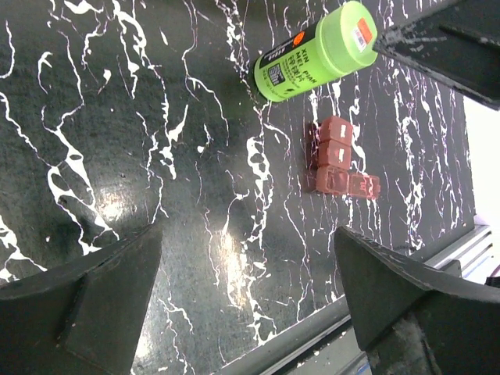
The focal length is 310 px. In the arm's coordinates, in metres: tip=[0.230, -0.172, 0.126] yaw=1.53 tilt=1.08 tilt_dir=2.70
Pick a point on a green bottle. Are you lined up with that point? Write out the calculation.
Green bottle: at (332, 48)
Going straight down, the gripper lands at: (161, 223)
Offset right in the picture ≈ 0.091 m
Offset up in the picture ≈ 0.133 m
Picture right, in the arm's axes = (cos(yaw), sin(yaw)) = (cos(1.53), sin(1.53)) = (0.041, 0.999)
Picture up, in the arm's axes = (-sin(yaw), cos(yaw)) = (-0.999, 0.041)
Move = offset right × picture right + offset up × picture up = 0.091 × (0.041, 0.999) + 0.133 × (-0.999, 0.041) = (-0.129, 0.096) m
Goal = tip + move = (0.230, -0.172) + (-0.129, 0.096) = (0.101, -0.076) m
Distance to move = √((-0.129)² + 0.096²) = 0.161 m
Lined up (within 0.02 m)? 0.161 ≥ 0.02, so no
